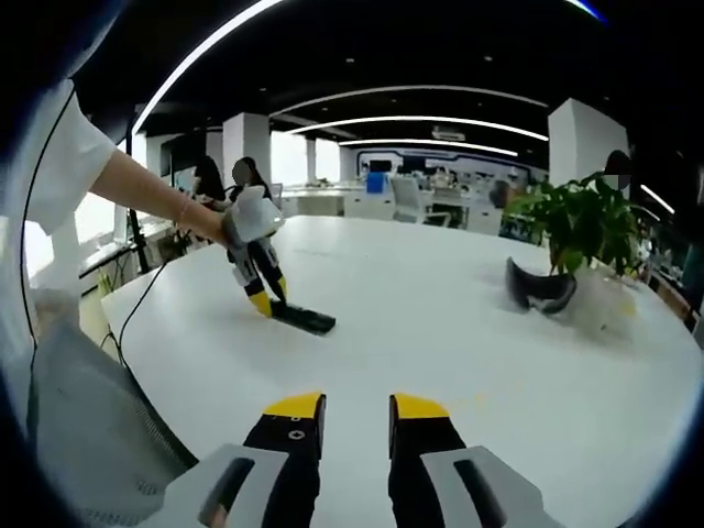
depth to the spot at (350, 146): 5.07 meters
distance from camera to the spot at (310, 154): 4.91 meters
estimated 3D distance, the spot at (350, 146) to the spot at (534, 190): 5.65 meters
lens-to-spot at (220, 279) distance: 0.51 meters
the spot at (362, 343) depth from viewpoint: 0.32 meters
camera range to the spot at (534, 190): 0.41 meters
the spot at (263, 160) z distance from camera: 3.56 meters
